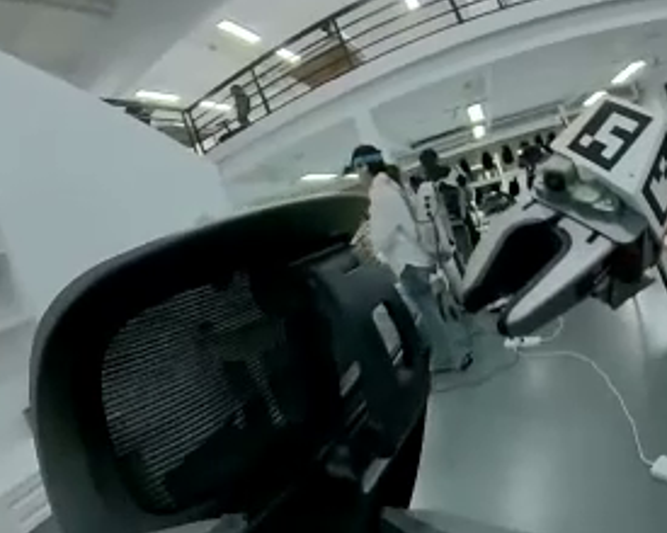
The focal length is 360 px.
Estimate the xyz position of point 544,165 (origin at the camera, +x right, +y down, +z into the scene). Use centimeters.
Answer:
(17.7, -8.8, 28.9)

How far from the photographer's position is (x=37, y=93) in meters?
1.677

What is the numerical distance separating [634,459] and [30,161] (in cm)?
297.5

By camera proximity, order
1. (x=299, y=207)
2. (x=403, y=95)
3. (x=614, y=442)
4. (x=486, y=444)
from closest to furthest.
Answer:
(x=299, y=207) → (x=614, y=442) → (x=486, y=444) → (x=403, y=95)

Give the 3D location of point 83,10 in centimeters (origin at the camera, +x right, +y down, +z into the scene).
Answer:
(-364.1, -405.1, 436.9)

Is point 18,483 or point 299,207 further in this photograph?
point 18,483

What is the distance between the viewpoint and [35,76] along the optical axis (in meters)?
1.688

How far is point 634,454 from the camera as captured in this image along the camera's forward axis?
3.397 feet

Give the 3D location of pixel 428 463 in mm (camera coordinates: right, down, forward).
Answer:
(433, 861, 1445)

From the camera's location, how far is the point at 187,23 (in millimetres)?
5403

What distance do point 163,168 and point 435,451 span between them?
250.7 centimetres

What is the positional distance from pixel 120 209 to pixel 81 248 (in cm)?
41.0

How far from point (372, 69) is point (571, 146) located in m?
4.187

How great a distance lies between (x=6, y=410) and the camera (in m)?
1.133

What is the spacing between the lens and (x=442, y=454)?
4.867 ft

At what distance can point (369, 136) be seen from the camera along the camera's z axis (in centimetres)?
422.3

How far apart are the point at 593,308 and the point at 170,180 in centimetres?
320.2

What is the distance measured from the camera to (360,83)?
3.981 m

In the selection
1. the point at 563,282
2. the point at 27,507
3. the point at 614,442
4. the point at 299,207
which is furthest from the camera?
the point at 614,442

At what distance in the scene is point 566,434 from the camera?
51.24 inches

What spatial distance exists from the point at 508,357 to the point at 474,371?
0.844ft

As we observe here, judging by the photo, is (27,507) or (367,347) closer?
(367,347)

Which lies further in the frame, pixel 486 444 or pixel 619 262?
pixel 486 444
